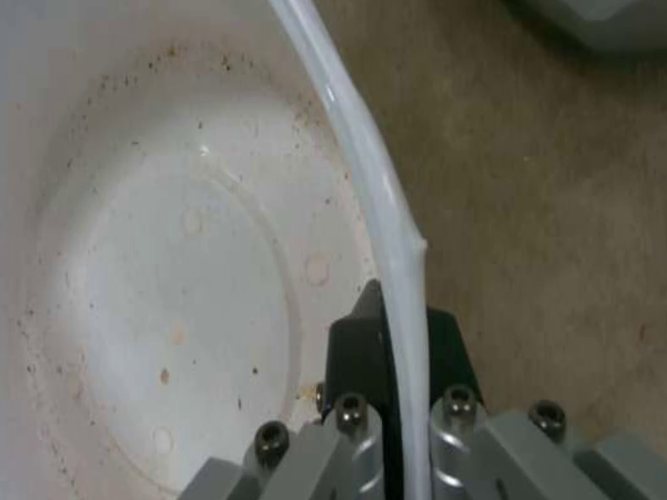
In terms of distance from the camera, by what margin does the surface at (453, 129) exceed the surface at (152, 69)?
Approximately 422mm
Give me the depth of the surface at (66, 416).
Approximately 213mm
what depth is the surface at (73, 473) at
Approximately 210mm
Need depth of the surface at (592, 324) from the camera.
Approximately 540mm
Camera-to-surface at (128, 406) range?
Approximately 213mm
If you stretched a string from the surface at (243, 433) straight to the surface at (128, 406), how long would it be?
Approximately 64mm
